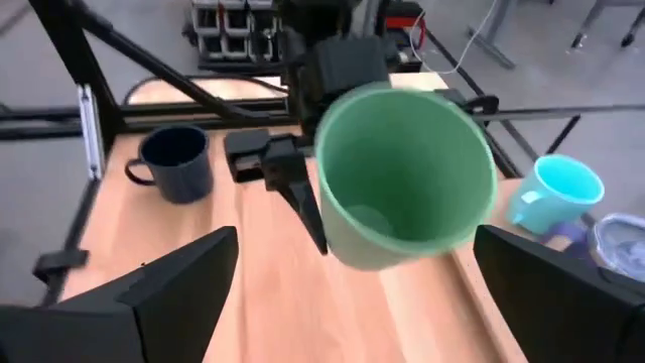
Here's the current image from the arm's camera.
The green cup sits 11.3 centimeters from the gripper's fingertips.
